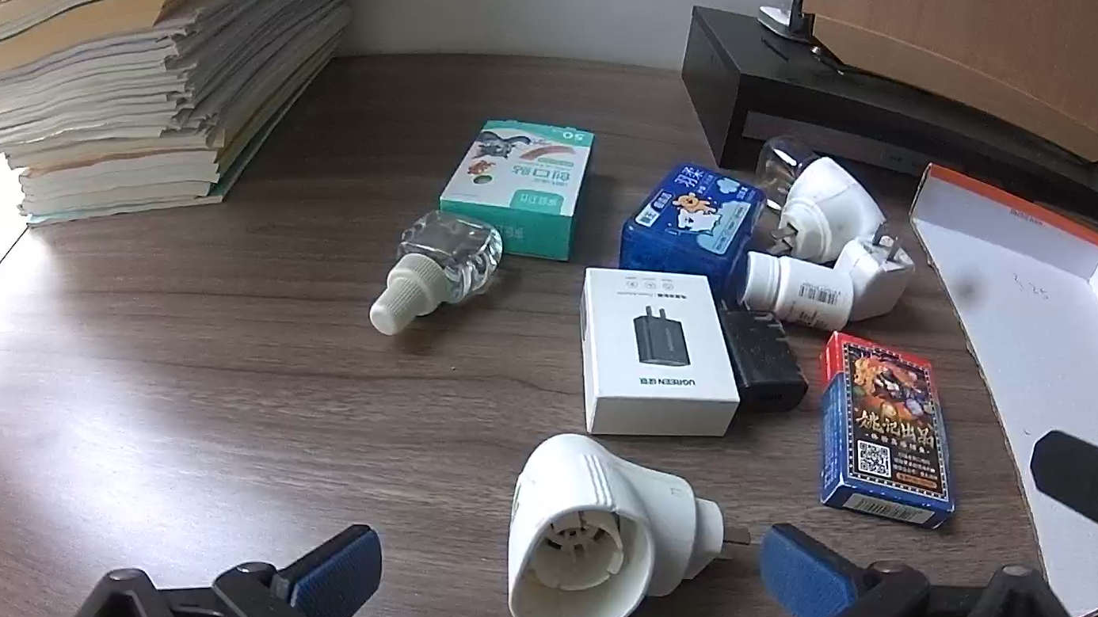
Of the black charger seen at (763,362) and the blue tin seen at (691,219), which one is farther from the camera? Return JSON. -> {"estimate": "blue tin"}
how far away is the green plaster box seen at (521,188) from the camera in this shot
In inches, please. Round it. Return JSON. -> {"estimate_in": 12}
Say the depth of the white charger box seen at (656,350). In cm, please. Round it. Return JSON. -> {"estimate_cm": 24}
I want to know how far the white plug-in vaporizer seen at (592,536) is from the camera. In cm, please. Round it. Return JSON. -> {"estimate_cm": 17}
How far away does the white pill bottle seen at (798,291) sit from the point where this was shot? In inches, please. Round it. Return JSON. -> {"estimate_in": 11}
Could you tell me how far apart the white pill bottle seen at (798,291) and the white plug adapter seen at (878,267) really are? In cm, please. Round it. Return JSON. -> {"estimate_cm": 5}
